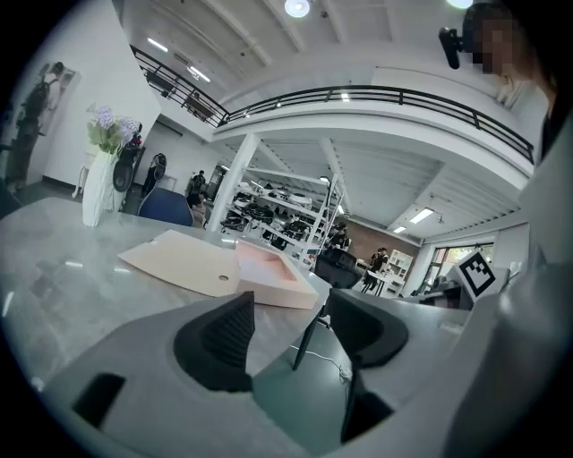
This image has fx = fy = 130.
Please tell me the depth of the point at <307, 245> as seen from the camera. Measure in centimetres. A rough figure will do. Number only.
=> 161
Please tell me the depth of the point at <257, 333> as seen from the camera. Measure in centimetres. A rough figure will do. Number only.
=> 23
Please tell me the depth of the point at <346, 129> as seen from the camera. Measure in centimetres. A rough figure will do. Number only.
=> 150
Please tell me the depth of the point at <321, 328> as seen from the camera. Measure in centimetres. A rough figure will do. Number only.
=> 126
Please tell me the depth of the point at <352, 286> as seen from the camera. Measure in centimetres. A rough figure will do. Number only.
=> 134
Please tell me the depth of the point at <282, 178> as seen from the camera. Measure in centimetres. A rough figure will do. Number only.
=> 226
